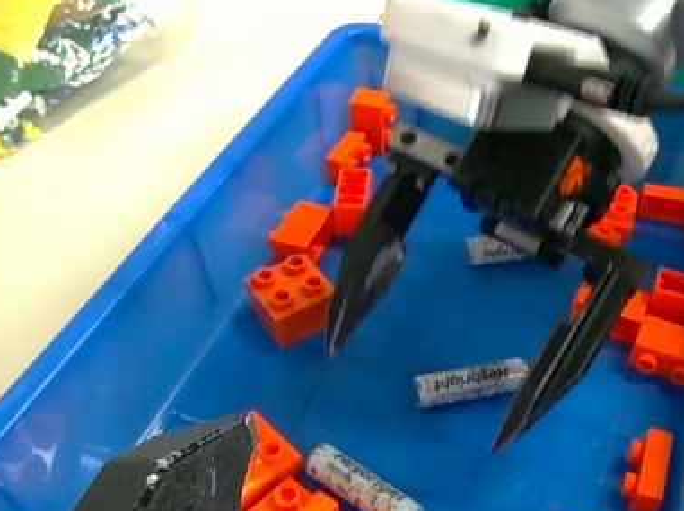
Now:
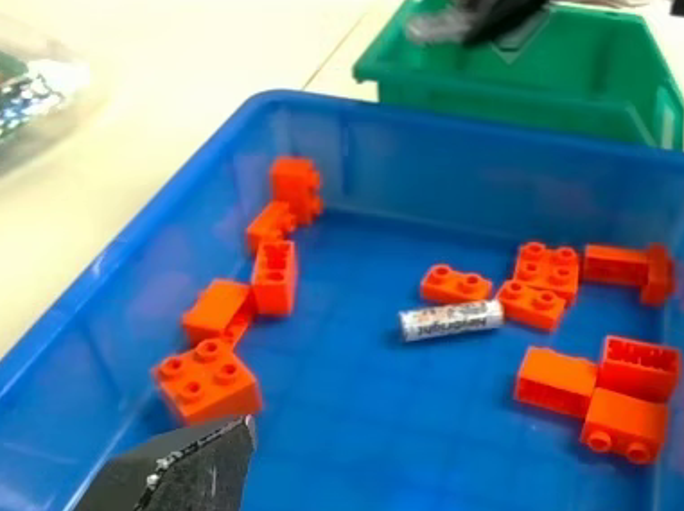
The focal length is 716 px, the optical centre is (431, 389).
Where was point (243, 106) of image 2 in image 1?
[327, 39]
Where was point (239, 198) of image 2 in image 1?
[321, 127]
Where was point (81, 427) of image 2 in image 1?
[186, 325]
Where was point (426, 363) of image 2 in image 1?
[490, 284]
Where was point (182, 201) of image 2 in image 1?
[274, 127]
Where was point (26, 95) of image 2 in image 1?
[121, 22]
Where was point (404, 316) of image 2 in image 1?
[470, 241]
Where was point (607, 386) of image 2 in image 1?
[657, 314]
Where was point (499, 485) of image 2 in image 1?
hidden
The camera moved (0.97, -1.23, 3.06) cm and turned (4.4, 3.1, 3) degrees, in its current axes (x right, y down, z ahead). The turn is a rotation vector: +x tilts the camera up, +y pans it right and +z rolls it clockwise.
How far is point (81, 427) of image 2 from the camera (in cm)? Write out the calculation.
Same point in image 1: (186, 325)
Lens distortion: small
Corrected for the turn = (186, 325) rotated by (-4.4, -3.1, -3) degrees = (141, 394)
Shift in x = 141 - 81 = 60 px
Pixels from centre = 141 - 431 = -290 px
Depth = (focal length * move right - pixels from centre * move ahead) / shift = (716 * 0.97 - (-290) * 3.06) / 60 = (694.52 - (-887.4)) / 60 = 1581.92 / 60 = 26.4 cm
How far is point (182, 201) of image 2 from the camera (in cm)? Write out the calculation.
Same point in image 1: (274, 127)
Lens distortion: small
Corrected for the turn = (274, 127) rotated by (-4.4, -3.1, -3) degrees = (225, 194)
Shift in x = 225 - 182 = 43 px
Pixels from centre = 225 - 431 = -206 px
Depth = (focal length * move right - pixels from centre * move ahead) / shift = (716 * 0.97 - (-206) * 3.06) / 43 = (694.52 - (-630.36)) / 43 = 1324.88 / 43 = 30.8 cm
